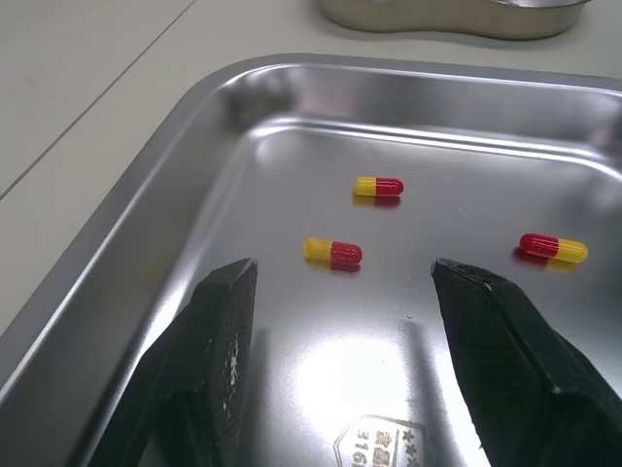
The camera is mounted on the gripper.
Measured from the camera, is the tray stamp at x=374, y=438 farther than pixel x=403, y=70? Return JSON.
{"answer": false}
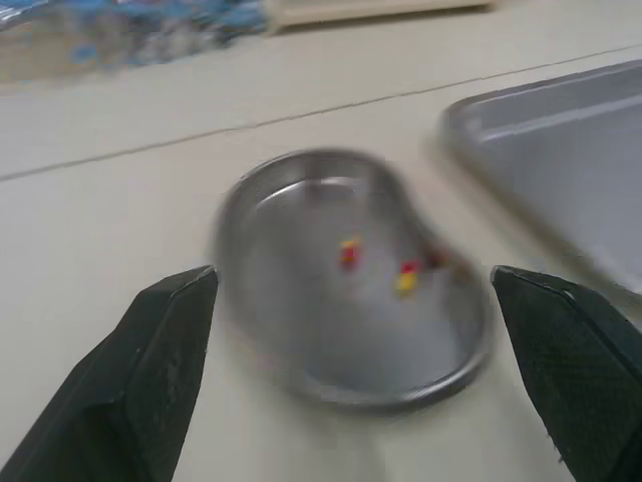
Measured from the camera, is pixel x=527, y=331 farther than the red-yellow capsules at x=348, y=251? Return JSON.
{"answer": false}
